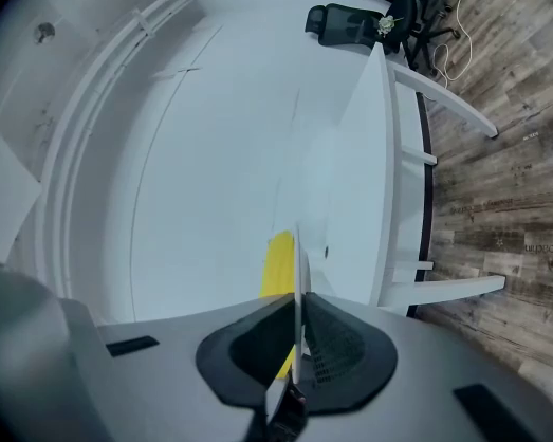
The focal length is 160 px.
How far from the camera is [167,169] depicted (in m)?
1.061

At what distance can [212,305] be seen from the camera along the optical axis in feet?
3.224

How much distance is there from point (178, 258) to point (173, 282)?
0.604 ft

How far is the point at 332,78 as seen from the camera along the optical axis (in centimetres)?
95.9

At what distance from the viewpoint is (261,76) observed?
1.021 m

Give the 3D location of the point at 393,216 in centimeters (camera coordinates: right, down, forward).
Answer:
(26.5, -0.9, 30.3)

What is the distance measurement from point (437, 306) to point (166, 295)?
6.099 feet

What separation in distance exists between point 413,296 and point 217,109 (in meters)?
1.513

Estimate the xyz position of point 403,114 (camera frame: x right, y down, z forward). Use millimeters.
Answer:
(994, -866, 886)

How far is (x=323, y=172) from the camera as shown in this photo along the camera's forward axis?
0.939 metres

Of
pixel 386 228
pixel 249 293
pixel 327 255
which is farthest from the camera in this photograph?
pixel 249 293

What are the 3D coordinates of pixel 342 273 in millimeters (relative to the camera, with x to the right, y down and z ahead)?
(236, 195, 539)

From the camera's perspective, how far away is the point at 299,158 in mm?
957

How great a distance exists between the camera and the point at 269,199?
968 millimetres

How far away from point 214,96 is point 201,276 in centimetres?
133.8

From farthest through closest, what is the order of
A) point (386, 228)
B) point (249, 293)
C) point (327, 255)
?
1. point (249, 293)
2. point (327, 255)
3. point (386, 228)

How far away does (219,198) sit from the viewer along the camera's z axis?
3.291 ft

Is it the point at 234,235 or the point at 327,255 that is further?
the point at 234,235

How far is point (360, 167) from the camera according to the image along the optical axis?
0.476 m

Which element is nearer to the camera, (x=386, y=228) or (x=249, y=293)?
(x=386, y=228)

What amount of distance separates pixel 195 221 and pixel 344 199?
911mm

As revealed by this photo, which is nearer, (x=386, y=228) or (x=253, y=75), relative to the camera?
(x=386, y=228)

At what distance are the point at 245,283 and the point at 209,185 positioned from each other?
0.665 meters
